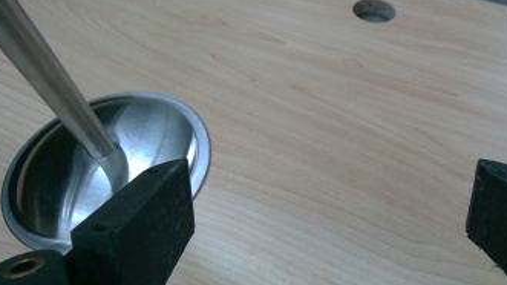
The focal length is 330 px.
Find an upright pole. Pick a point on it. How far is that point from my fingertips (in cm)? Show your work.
Where the fingertips would meet: pixel (327, 172), depth ≈ 11.2 cm
Upright pole: pixel (39, 69), depth ≈ 17.6 cm
Ahead = object depth - fingertip depth = 17.6 - 11.2 = 6.4 cm
Right of the fingertips ≈ -14.8 cm
Down from the fingertips ≈ -5.1 cm
Straight-line distance = √(ahead² + right² + down²) = √(6.4² + (-14.8)² + (-5.1)²) = 16.9 cm
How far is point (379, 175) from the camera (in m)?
0.252
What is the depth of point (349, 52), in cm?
33.7
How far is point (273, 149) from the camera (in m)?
0.264
